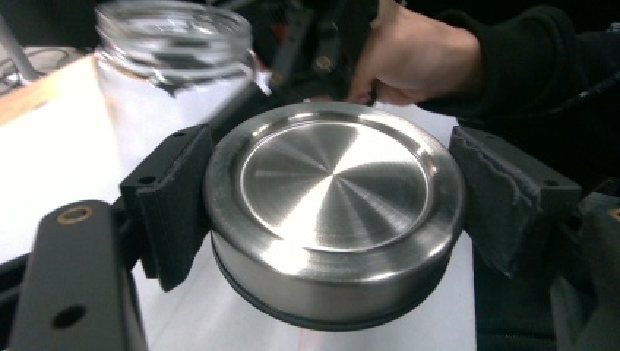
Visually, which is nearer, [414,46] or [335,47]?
[335,47]

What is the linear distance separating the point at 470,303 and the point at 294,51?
0.713ft

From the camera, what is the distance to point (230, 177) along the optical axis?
0.309ft

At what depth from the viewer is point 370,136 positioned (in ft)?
0.35

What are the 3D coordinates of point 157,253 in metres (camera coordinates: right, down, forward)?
(-0.037, 0.019, 0.076)

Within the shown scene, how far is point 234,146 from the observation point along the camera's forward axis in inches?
4.01

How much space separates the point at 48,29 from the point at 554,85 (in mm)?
1799

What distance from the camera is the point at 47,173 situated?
12.21 inches

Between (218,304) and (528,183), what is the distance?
0.695ft

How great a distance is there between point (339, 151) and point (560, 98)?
0.23 meters

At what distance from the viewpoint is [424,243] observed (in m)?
0.08

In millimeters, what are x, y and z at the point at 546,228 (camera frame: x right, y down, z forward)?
(55, 12, 74)

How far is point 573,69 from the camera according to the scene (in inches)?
8.96

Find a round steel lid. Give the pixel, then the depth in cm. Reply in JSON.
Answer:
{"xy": [332, 212], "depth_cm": 8.6}

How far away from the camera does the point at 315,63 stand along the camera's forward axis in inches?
6.02

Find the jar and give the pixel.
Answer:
(171,44)

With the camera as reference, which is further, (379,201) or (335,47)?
(335,47)

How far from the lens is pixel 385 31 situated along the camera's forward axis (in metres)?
0.18

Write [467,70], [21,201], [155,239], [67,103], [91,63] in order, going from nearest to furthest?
[155,239]
[467,70]
[21,201]
[67,103]
[91,63]
